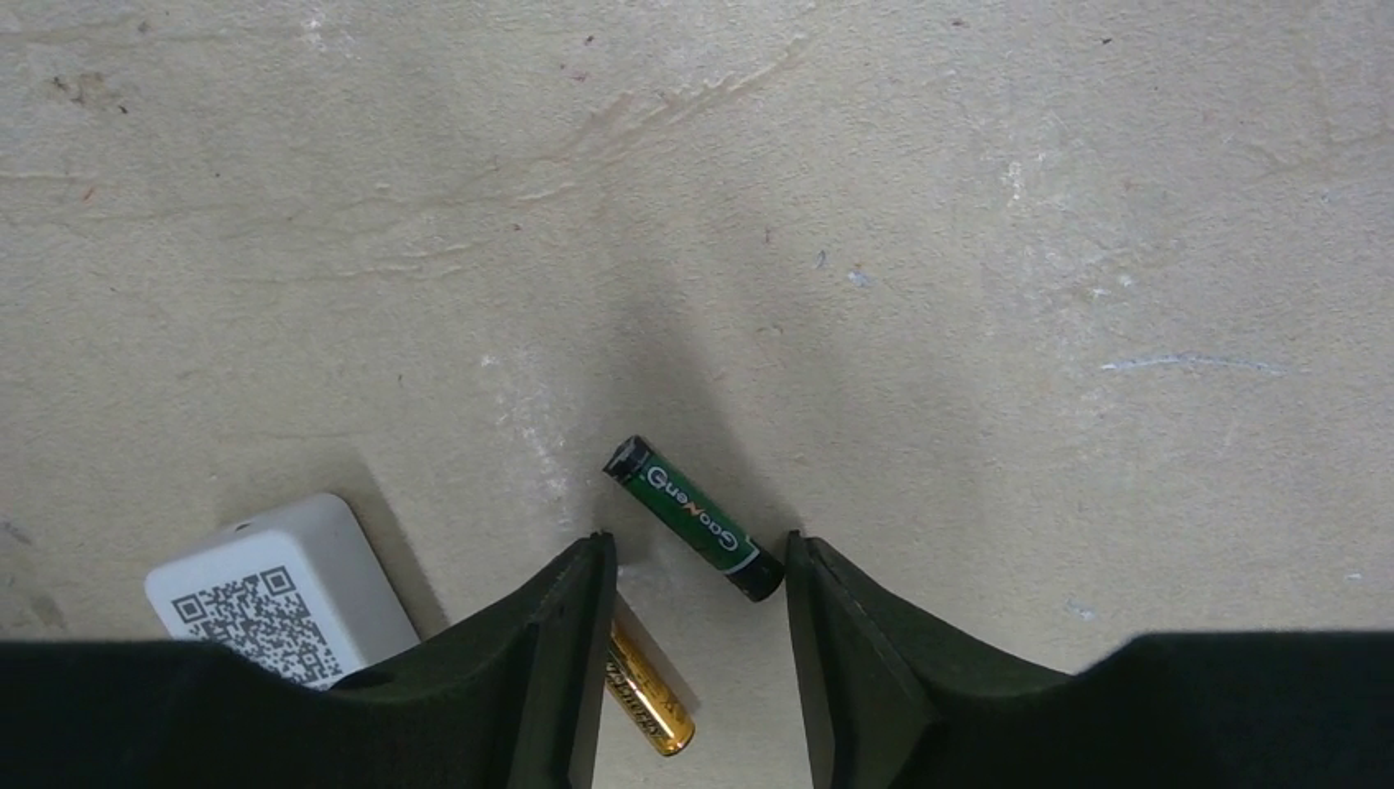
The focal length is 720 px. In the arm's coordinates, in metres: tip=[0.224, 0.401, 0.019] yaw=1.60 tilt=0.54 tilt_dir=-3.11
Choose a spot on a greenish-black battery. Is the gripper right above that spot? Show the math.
Greenish-black battery: at (655, 484)
Going straight down, the gripper lands at: (701, 530)
Gap right in the image ≈ -0.009 m
Gap up in the image ≈ 0.011 m
Image right, in the arm's axes = (cos(yaw), sin(yaw)) = (cos(1.60), sin(1.60)) = (-0.029, 1.000)
Image up, in the arm's axes = (-sin(yaw), cos(yaw)) = (-1.000, -0.029)
Move = gap right × image right + gap up × image up = -0.009 × (-0.029, 1.000) + 0.011 × (-1.000, -0.029) = (-0.011, -0.009) m
Target = tip + move = (0.224, 0.401) + (-0.011, -0.009) = (0.213, 0.392) m
Distance to move = √((-0.011)² + (-0.009)²) = 0.014 m
Lined up (within 0.02 m)? 0.014 < 0.02, so yes
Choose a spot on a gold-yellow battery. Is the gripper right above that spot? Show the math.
Gold-yellow battery: at (641, 691)
Going straight down, the gripper lands at: (701, 530)
Gap right in the image ≈ -0.012 m
Gap up in the image ≈ -0.038 m
Image right, in the arm's axes = (cos(yaw), sin(yaw)) = (cos(1.60), sin(1.60)) = (-0.029, 1.000)
Image up, in the arm's axes = (-sin(yaw), cos(yaw)) = (-1.000, -0.029)
Move = gap right × image right + gap up × image up = -0.012 × (-0.029, 1.000) + (-0.038) × (-1.000, -0.029) = (0.038, -0.011) m
Target = tip + move = (0.224, 0.401) + (0.038, -0.011) = (0.262, 0.390) m
Distance to move = √(0.038² + (-0.011)²) = 0.040 m
Lined up (within 0.02 m)? 0.040 ≥ 0.02, so no
